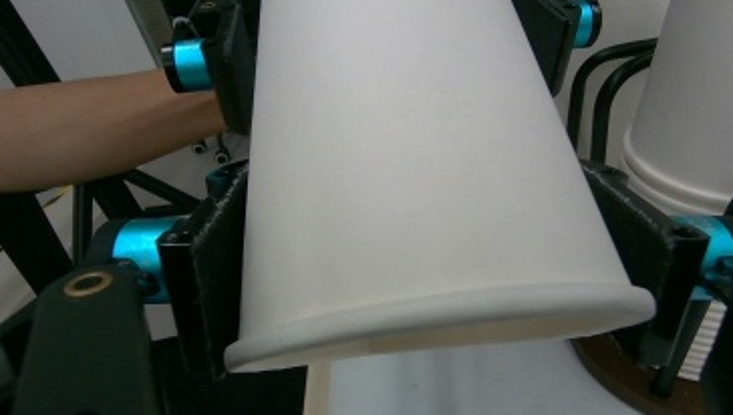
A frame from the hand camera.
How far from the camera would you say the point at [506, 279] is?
~6 centimetres
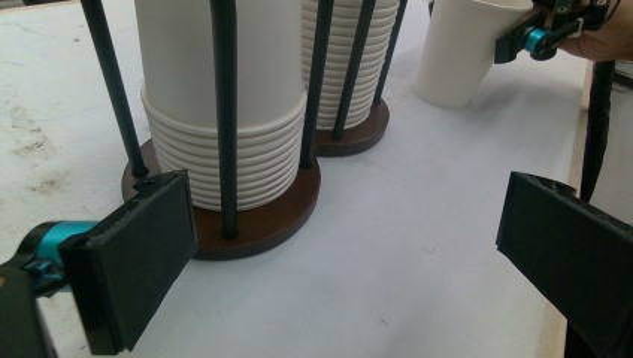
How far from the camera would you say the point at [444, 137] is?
~26 centimetres
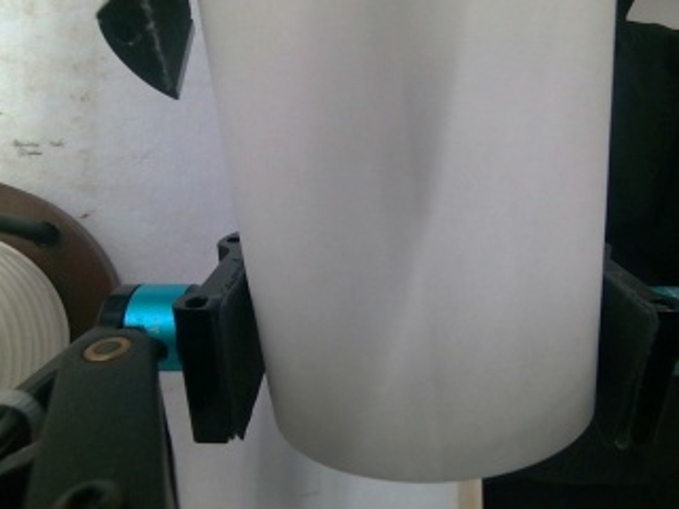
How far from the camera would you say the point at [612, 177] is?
~34 centimetres
